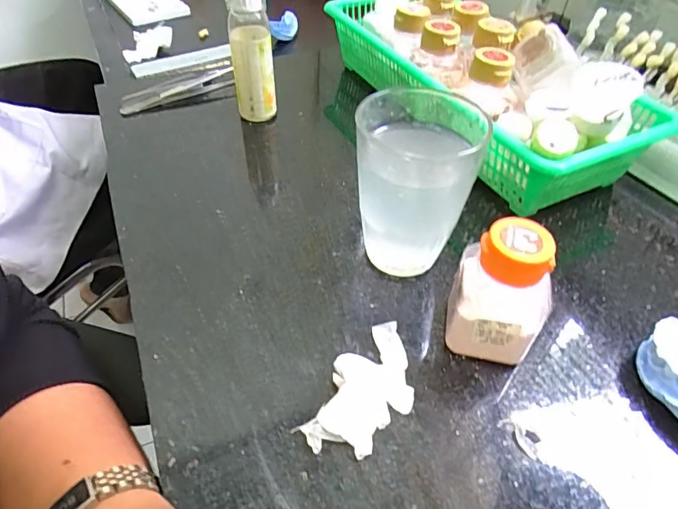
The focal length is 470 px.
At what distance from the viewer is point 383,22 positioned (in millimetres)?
459

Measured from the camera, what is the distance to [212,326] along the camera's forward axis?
25.8cm

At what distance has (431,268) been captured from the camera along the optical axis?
11.42 inches

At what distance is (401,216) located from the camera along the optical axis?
0.245 m

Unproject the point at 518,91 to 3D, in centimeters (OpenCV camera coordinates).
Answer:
(13.1, -11.9, 34.1)

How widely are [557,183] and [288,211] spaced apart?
0.182 meters

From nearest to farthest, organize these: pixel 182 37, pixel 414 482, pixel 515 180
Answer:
pixel 414 482 < pixel 515 180 < pixel 182 37

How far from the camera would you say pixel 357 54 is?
43.3 centimetres

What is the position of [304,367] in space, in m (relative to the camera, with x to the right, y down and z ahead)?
(-0.018, 0.059, 0.242)

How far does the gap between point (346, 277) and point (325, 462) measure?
11.0cm

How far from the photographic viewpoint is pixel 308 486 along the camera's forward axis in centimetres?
20.3

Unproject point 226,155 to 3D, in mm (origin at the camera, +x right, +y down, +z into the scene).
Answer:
(-90, -80, 376)

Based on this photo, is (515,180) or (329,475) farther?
(515,180)

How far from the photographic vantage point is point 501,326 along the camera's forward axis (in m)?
0.222

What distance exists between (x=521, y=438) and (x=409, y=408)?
5.3 centimetres

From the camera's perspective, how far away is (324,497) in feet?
0.654

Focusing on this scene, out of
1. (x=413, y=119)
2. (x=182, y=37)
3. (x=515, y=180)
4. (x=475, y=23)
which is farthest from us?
(x=182, y=37)

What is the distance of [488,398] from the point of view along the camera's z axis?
23.2cm

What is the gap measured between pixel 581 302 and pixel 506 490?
12.7 cm

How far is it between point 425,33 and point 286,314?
0.253 metres

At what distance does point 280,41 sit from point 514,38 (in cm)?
42.9

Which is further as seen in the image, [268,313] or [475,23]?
[475,23]
